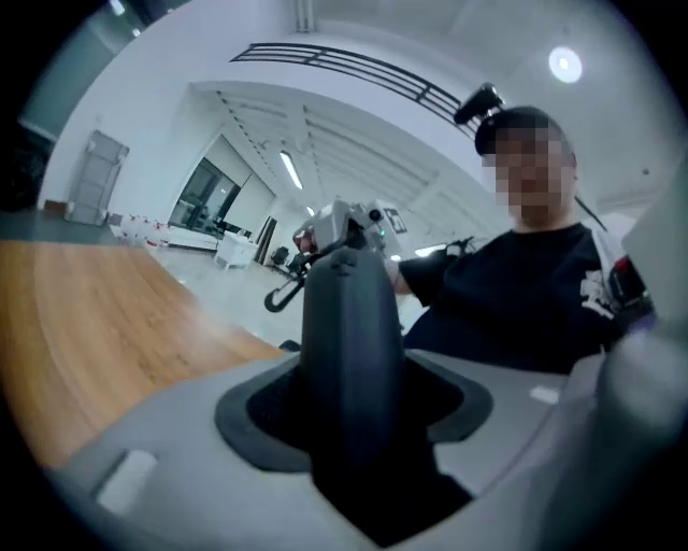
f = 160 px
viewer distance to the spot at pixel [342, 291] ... 8.5 cm
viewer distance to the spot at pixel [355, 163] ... 206.5 cm
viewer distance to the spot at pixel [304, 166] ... 269.5 cm
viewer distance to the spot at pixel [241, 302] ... 240.9 cm
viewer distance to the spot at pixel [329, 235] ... 13.9 cm
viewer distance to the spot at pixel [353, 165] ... 214.3 cm
